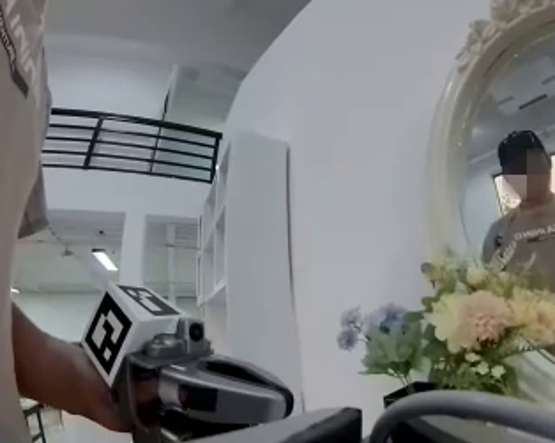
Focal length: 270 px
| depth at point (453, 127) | 403 mm |
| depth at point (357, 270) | 661 mm |
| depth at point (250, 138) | 1266 mm |
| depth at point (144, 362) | 203 mm |
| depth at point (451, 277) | 294 mm |
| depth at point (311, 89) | 1178 mm |
